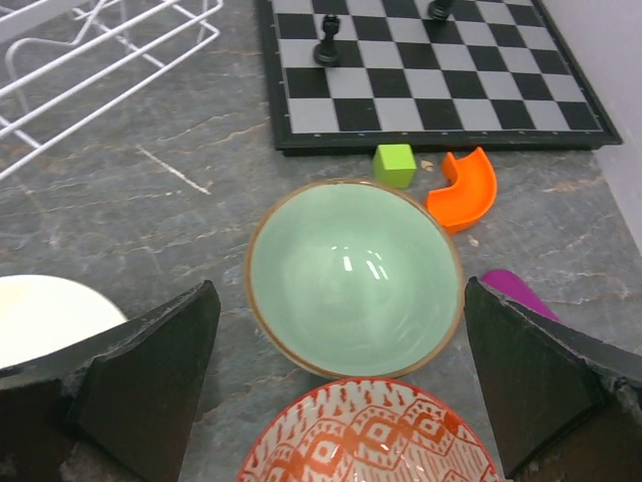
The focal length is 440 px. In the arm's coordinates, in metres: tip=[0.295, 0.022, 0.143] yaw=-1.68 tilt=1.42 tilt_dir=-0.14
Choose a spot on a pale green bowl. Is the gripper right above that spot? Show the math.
Pale green bowl: at (354, 270)
Spot straight below the gripper: (316, 353)
Gap right in the picture ≈ 0.023 m
Gap up in the picture ≈ 0.058 m
Picture right, in the arm's axes = (cos(yaw), sin(yaw)) = (cos(-1.68), sin(-1.68)) = (-0.109, -0.994)
Picture up, in the arm's axes = (-sin(yaw), cos(yaw)) = (0.994, -0.109)
Move = gap right × picture right + gap up × picture up = 0.023 × (-0.109, -0.994) + 0.058 × (0.994, -0.109) = (0.055, -0.029) m
New position = tip + move = (0.295, 0.022) + (0.055, -0.029) = (0.350, -0.007) m
Distance to move = √(0.055² + (-0.029)²) = 0.062 m
Lined up (within 0.02 m)? 0.062 ≥ 0.02, so no
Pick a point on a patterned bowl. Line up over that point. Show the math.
Patterned bowl: at (366, 431)
Spot straight below the gripper: (316, 353)
Gap right in the picture ≈ 0.025 m
Gap up in the picture ≈ -0.034 m
Picture right, in the arm's axes = (cos(yaw), sin(yaw)) = (cos(-1.68), sin(-1.68)) = (-0.109, -0.994)
Picture up, in the arm's axes = (-sin(yaw), cos(yaw)) = (0.994, -0.109)
Move = gap right × picture right + gap up × picture up = 0.025 × (-0.109, -0.994) + (-0.034) × (0.994, -0.109) = (-0.037, -0.021) m
New position = tip + move = (0.295, 0.022) + (-0.037, -0.021) = (0.258, 0.001) m
Distance to move = √((-0.037)² + (-0.021)²) = 0.043 m
Lined up before the move (within 0.02 m)? 0.043 ≥ 0.02, so no
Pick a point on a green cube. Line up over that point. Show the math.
Green cube: at (395, 166)
Spot straight below the gripper: (316, 353)
Gap right in the picture ≈ 0.057 m
Gap up in the picture ≈ 0.151 m
Picture right, in the arm's axes = (cos(yaw), sin(yaw)) = (cos(-1.68), sin(-1.68)) = (-0.109, -0.994)
Picture up, in the arm's axes = (-sin(yaw), cos(yaw)) = (0.994, -0.109)
Move = gap right × picture right + gap up × picture up = 0.057 × (-0.109, -0.994) + 0.151 × (0.994, -0.109) = (0.144, -0.073) m
New position = tip + move = (0.295, 0.022) + (0.144, -0.073) = (0.439, -0.051) m
Distance to move = √(0.144² + (-0.073)²) = 0.161 m
Lined up before the move (within 0.02 m)? 0.161 ≥ 0.02, so no
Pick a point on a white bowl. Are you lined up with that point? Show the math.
White bowl: at (8, 318)
Spot straight below the gripper: (316, 353)
Gap right in the picture ≈ -0.147 m
Gap up in the picture ≈ 0.011 m
Picture right, in the arm's axes = (cos(yaw), sin(yaw)) = (cos(-1.68), sin(-1.68)) = (-0.109, -0.994)
Picture up, in the arm's axes = (-sin(yaw), cos(yaw)) = (0.994, -0.109)
Move = gap right × picture right + gap up × picture up = -0.147 × (-0.109, -0.994) + 0.011 × (0.994, -0.109) = (0.027, 0.145) m
New position = tip + move = (0.295, 0.022) + (0.027, 0.145) = (0.322, 0.167) m
Distance to move = √(0.027² + 0.145²) = 0.147 m
Lined up (within 0.02 m)? 0.147 ≥ 0.02, so no
